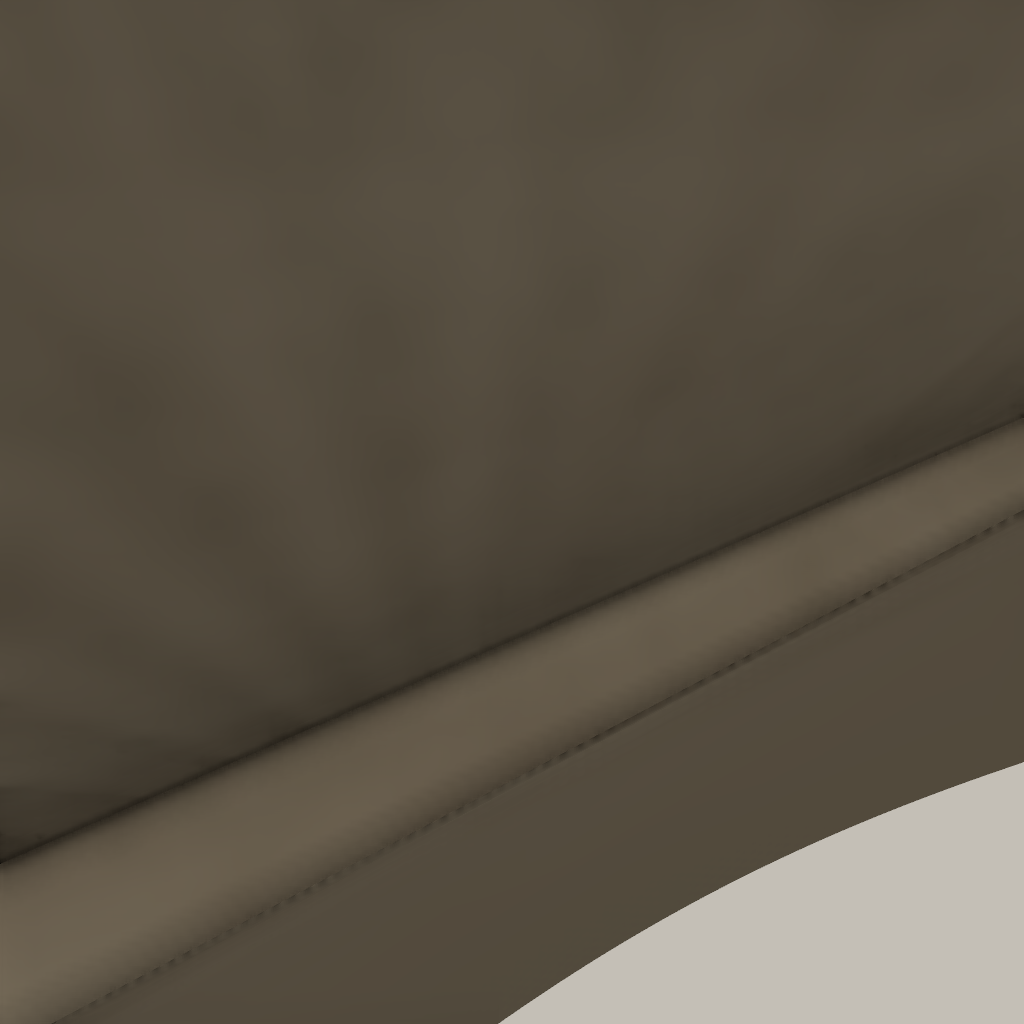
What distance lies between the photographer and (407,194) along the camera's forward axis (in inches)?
5.60

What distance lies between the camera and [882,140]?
205mm

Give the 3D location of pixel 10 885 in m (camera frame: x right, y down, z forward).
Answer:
(-0.497, 0.370, 0.497)

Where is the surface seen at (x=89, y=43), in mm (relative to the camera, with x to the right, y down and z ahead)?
(-80, -88, 95)

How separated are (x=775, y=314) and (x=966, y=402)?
0.613 m

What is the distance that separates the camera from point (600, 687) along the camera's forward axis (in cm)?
65.6

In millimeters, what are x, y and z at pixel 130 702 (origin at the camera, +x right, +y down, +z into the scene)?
(-252, 126, 332)

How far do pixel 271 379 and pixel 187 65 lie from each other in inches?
3.37

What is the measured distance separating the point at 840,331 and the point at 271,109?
35.2 centimetres

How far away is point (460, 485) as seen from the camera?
28.6 centimetres

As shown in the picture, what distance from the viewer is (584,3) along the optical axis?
12.3 centimetres

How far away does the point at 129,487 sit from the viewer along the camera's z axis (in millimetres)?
185

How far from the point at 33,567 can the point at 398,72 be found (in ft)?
0.718

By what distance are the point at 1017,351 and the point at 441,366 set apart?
2.364ft

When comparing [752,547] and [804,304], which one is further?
[752,547]

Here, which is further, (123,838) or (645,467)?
(123,838)

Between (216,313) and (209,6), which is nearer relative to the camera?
(209,6)

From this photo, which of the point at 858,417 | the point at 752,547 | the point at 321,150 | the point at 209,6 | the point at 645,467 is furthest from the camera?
the point at 752,547

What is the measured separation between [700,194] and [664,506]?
32.3 cm

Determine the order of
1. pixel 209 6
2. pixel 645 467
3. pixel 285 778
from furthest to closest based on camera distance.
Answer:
pixel 285 778, pixel 645 467, pixel 209 6

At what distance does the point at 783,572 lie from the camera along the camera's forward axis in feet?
2.542

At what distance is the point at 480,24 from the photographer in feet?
0.386

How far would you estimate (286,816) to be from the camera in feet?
1.803
